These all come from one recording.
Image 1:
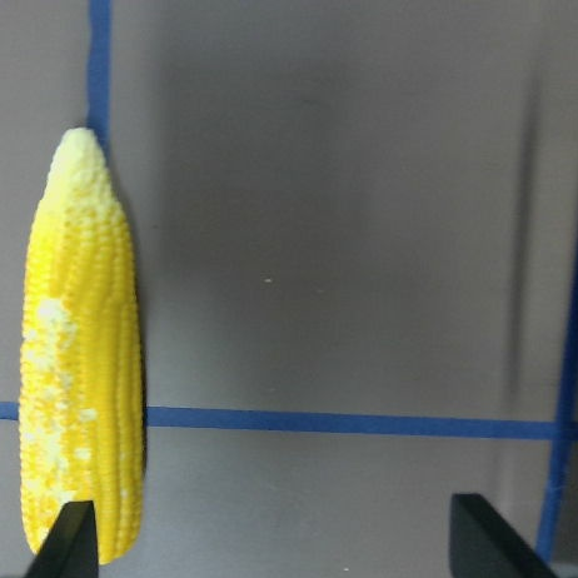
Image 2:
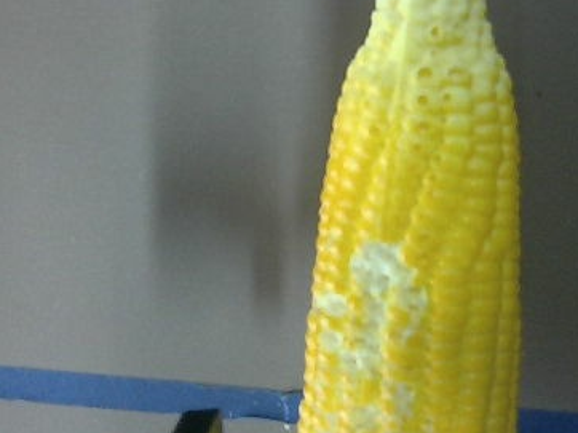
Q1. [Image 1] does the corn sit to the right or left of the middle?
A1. left

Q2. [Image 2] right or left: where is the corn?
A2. right

